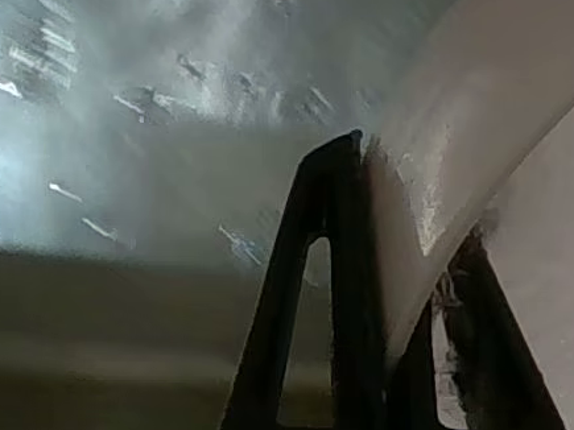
<question>How far back from the lens is point (100, 429)?
[A] 34.7cm
[B] 69.4cm</question>
<answer>A</answer>
<question>Let me know the depth of point (144, 54).
[A] 33.6cm
[B] 60.6cm
[C] 109.2cm
[D] 196.9cm</question>
<answer>A</answer>
<question>Could you tell me how far apart point (235, 314) and point (69, 402) really are?
[A] 12.9cm
[B] 20.4cm
[C] 8.2cm
[D] 5.2cm</question>
<answer>C</answer>
<question>What's the depth to point (235, 314)?
[A] 71.6cm
[B] 38.8cm</question>
<answer>B</answer>
